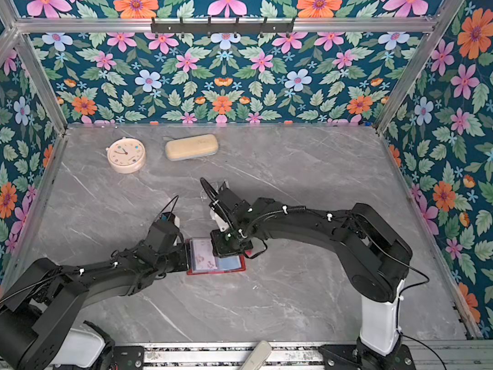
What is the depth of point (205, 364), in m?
0.770
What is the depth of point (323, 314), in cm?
82.9
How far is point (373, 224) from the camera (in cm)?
52.7
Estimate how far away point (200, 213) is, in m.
1.003
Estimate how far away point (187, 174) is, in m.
1.099
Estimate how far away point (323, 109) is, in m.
1.220
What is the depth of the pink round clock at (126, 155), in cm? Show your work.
Opposite edges: (107, 155), (145, 155)
Actual span ≈ 12.8 cm
Span in the image = 145 - 107 = 38 px
Focal length ≈ 330 px
Distance = focal length × actual span / span in the image = 330 × 12.8 / 38 = 111.2 cm
